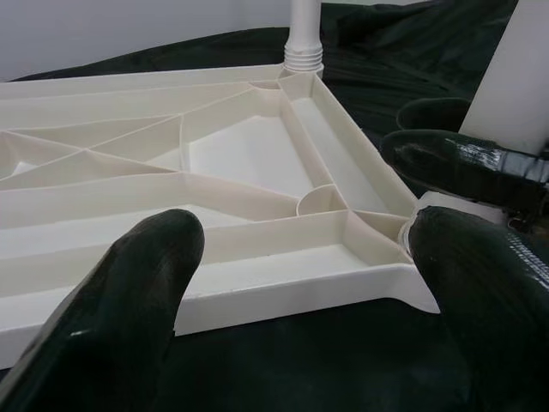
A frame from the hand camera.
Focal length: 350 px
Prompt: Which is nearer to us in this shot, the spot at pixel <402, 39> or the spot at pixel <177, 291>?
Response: spot at pixel <177, 291>

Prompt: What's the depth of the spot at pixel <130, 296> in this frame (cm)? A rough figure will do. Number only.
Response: 6

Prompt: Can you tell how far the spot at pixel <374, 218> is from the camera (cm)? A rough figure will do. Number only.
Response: 22

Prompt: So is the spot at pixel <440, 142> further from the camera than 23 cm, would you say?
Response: no

